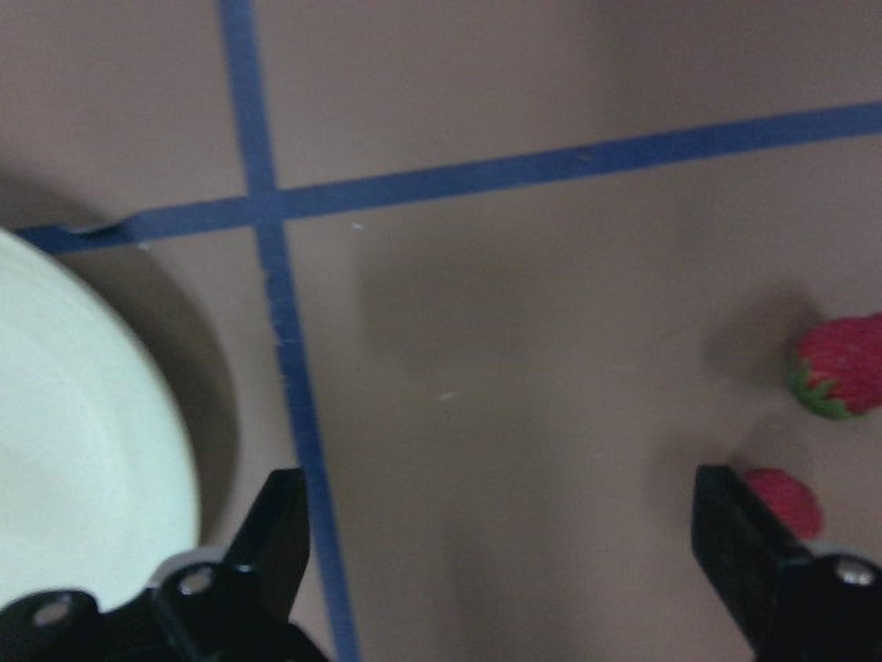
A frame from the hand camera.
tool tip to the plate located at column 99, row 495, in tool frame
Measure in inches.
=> 5.3 inches to the left / 1.2 inches down / 2.1 inches forward
